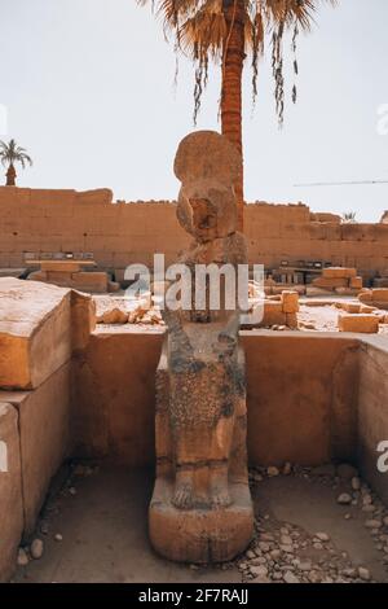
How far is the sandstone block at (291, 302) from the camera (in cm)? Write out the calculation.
Opposite edges: (290, 291), (290, 314)
True span ≈ 37.0 cm
Apparent span = 314 - 291 = 23 px
Focal length ≈ 470 px
Distance from the camera = focal length · true span / apparent span = 470 · 37.0 / 23 = 756.1 cm
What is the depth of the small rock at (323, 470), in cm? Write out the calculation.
Opposite edges: (312, 470), (335, 468)
True span ≈ 15.9 cm
Apparent span = √((335 - 312)² + (470 - 468)²) = 23 px
Distance from the camera = focal length · true span / apparent span = 470 · 15.9 / 23 = 324.9 cm
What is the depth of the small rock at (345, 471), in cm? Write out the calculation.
Opposite edges: (336, 471), (357, 471)
True span ≈ 13.8 cm
Apparent span = 357 - 336 = 21 px
Distance from the camera = focal length · true span / apparent span = 470 · 13.8 / 21 = 308.9 cm
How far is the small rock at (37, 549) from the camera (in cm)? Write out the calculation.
Opposite edges: (36, 538), (36, 559)
True span ≈ 10.7 cm
Apparent span = 559 - 538 = 21 px
Distance from the camera = focal length · true span / apparent span = 470 · 10.7 / 21 = 239.5 cm
